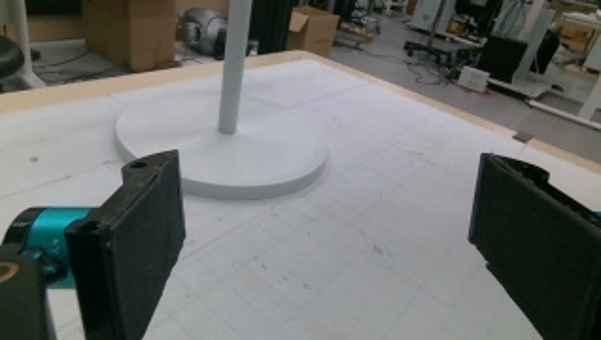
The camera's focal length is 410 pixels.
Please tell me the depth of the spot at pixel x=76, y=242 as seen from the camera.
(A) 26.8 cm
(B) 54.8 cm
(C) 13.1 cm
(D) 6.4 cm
(D) 6.4 cm
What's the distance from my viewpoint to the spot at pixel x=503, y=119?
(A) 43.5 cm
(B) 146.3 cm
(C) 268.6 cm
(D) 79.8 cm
(C) 268.6 cm
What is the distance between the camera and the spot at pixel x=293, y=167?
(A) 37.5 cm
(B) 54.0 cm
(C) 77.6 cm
(A) 37.5 cm
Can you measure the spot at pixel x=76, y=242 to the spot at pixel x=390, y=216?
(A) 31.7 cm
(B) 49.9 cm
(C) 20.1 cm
(A) 31.7 cm
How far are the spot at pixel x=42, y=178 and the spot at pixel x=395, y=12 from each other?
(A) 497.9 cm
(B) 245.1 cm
(A) 497.9 cm
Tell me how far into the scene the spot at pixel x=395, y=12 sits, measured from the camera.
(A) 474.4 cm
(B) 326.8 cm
(A) 474.4 cm
